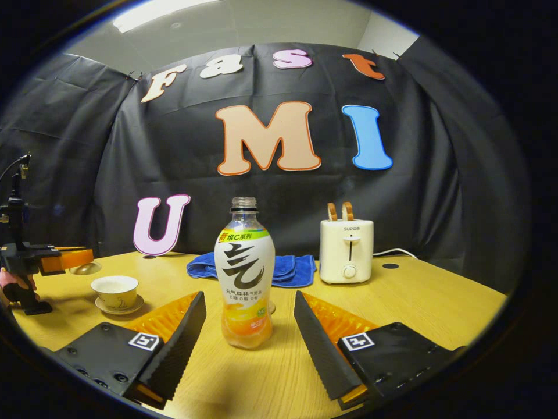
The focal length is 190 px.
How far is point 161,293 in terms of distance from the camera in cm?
29.5

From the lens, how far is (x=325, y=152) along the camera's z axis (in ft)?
1.956

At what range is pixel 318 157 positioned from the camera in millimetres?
597

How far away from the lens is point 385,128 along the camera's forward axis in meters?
0.559

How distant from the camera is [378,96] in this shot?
0.560 m

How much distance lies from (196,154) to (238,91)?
1.181ft

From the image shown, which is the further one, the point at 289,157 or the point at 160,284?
the point at 289,157

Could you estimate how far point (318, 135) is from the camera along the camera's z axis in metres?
0.597

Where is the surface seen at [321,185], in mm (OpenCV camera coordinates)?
(142, -89, 601)

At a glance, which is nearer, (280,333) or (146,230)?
(280,333)

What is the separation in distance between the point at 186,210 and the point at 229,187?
0.210 meters

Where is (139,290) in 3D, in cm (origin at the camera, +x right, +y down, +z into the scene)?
(-29.4, 19.9, 28.6)

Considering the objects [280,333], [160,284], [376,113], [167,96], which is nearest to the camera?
[280,333]

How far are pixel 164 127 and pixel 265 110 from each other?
495mm

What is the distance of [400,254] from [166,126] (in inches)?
45.55

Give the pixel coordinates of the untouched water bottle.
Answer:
[244,273]

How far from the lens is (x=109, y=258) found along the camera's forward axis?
49.3 cm

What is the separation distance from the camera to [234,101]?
62.9 centimetres

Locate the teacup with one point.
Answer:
(114,289)
